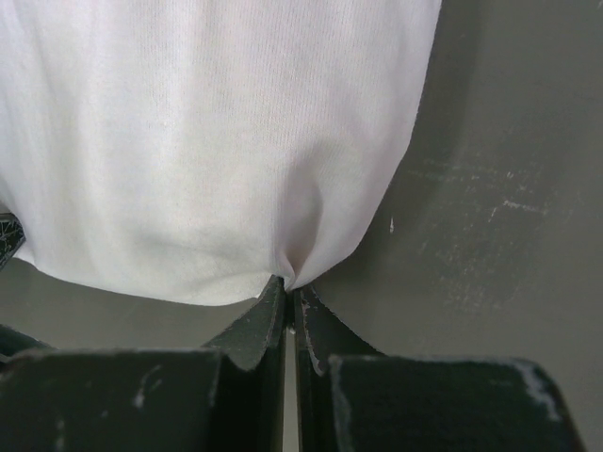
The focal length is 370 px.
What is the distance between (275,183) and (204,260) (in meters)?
0.041

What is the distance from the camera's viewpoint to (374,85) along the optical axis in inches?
3.98

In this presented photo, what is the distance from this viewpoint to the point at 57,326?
19.0cm

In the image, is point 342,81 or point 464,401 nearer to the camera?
point 464,401

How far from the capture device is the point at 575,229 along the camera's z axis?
4.94 inches

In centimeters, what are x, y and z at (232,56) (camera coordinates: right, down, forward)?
(-1.8, -4.5, 9.7)

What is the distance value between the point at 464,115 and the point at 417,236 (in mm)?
45

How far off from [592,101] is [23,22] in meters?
0.180

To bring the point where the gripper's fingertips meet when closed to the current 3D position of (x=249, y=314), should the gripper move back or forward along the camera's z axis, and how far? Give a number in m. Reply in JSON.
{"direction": "back", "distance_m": 0.051}

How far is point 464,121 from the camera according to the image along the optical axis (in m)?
0.125

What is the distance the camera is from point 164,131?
0.345 ft

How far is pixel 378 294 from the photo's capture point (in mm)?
147

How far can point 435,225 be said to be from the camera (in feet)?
0.446

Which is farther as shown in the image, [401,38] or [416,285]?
[416,285]

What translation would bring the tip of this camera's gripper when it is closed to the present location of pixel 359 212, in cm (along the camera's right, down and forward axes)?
(2.2, -2.5, -3.2)

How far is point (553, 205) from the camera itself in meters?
0.125

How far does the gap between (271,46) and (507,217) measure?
3.85 inches

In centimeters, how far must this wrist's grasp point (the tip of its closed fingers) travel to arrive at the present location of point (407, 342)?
5.3

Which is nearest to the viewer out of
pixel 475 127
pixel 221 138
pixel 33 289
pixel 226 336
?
pixel 226 336

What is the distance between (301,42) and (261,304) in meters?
0.071

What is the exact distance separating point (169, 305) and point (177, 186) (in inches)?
3.21

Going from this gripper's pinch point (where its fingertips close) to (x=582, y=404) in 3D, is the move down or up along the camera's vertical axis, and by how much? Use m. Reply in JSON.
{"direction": "down", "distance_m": 0.047}

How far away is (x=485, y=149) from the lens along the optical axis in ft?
0.414

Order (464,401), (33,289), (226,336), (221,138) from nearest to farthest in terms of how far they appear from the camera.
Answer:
(464,401) < (226,336) < (221,138) < (33,289)

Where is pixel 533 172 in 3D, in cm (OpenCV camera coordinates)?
(7.9, -1.9, 12.4)

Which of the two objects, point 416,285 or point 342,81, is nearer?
point 342,81

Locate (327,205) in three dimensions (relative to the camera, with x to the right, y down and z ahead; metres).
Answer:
(0.008, -0.007, 0.113)
